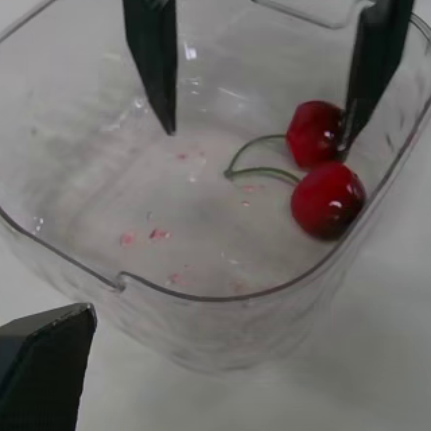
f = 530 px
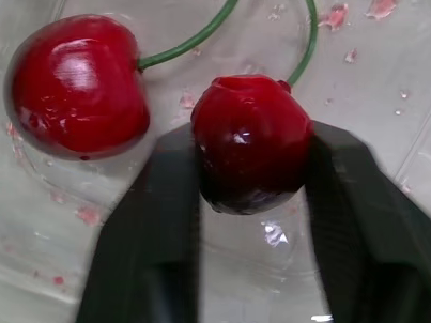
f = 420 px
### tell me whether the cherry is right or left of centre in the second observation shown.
left

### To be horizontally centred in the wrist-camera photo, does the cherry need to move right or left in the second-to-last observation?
left

